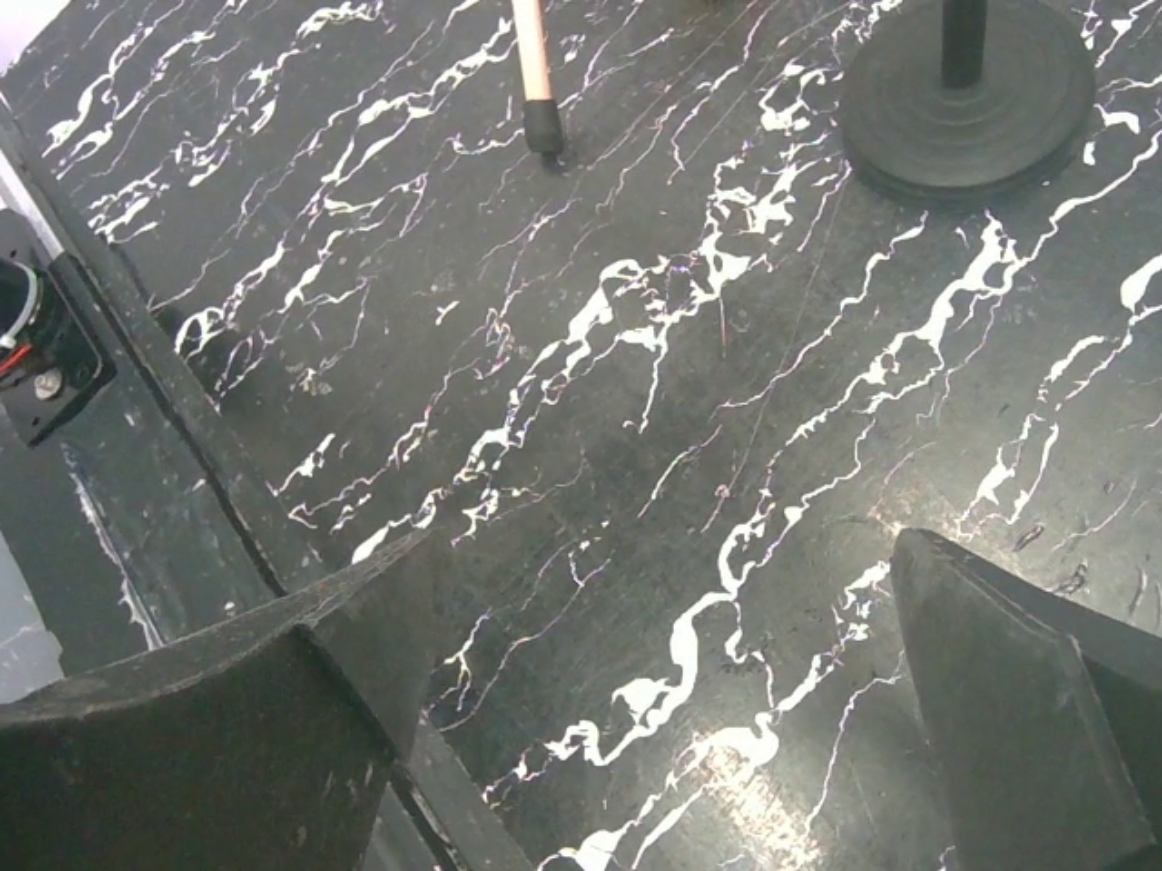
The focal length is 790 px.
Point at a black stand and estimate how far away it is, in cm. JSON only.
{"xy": [970, 82], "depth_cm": 34.5}
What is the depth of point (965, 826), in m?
0.11
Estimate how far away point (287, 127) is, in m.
0.50
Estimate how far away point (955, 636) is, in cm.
11.5
